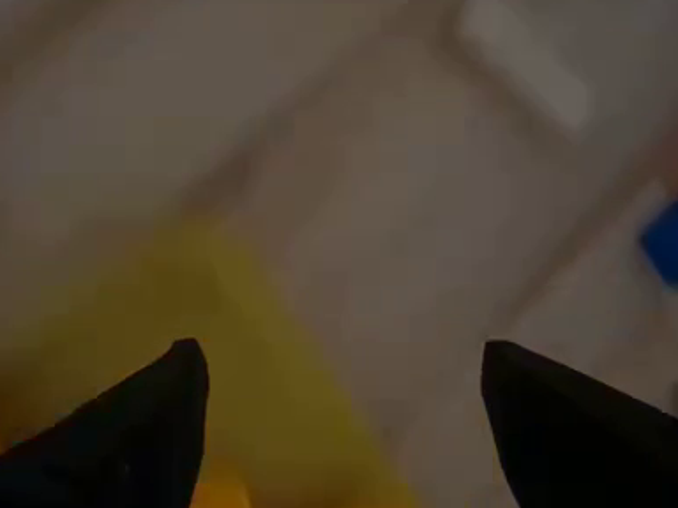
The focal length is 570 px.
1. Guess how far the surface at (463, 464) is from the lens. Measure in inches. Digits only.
10.2
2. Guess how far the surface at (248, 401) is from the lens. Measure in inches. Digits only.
8.8
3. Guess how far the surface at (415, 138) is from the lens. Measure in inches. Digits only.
9.6
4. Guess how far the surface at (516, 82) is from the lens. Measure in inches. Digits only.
9.6
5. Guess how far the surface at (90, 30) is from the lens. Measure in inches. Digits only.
7.9
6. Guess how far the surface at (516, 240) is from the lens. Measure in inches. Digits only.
10.3
